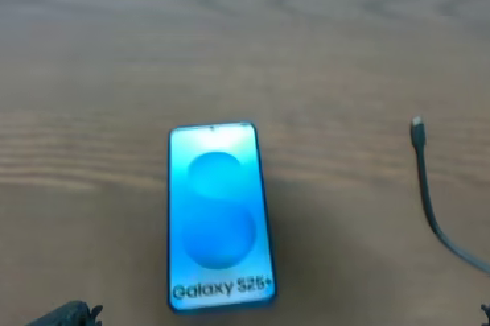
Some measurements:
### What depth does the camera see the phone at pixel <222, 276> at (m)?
0.299 m.

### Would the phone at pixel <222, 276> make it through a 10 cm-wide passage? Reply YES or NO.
YES

